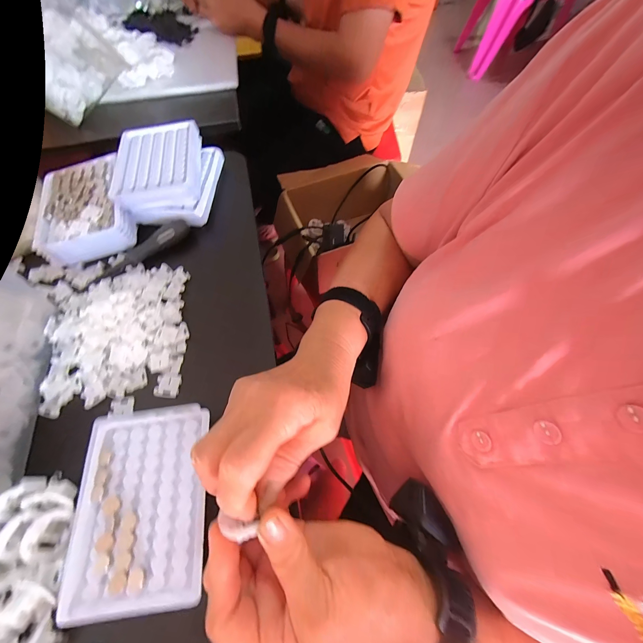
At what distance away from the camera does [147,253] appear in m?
0.330

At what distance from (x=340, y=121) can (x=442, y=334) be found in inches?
27.26

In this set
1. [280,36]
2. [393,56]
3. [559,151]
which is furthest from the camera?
[393,56]

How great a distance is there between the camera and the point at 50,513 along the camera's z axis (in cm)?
21.1

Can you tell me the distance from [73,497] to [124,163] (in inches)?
14.63

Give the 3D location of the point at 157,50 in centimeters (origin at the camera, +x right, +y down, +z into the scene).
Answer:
(-29.8, -49.1, 49.4)

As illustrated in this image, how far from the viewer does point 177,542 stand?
0.206 metres

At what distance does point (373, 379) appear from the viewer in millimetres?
294

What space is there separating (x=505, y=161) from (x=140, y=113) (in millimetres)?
635

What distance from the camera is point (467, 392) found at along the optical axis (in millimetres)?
194

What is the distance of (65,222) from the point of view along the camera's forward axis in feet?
1.016

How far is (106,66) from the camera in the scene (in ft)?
1.590

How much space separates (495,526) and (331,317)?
7.47 inches

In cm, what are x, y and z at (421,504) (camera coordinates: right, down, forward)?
(8.2, 14.9, 22.1)

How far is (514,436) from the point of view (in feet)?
0.556

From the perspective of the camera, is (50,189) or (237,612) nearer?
(237,612)

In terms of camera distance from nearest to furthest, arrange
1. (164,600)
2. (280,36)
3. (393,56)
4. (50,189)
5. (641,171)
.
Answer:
(641,171)
(164,600)
(50,189)
(280,36)
(393,56)

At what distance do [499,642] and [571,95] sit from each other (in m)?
0.340

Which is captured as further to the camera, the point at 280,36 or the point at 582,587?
the point at 280,36

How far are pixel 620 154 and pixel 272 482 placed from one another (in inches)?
10.28

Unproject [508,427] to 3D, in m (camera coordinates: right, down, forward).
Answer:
(0.119, 0.067, 0.173)

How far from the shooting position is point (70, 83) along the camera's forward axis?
41.6cm

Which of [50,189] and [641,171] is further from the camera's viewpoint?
[50,189]
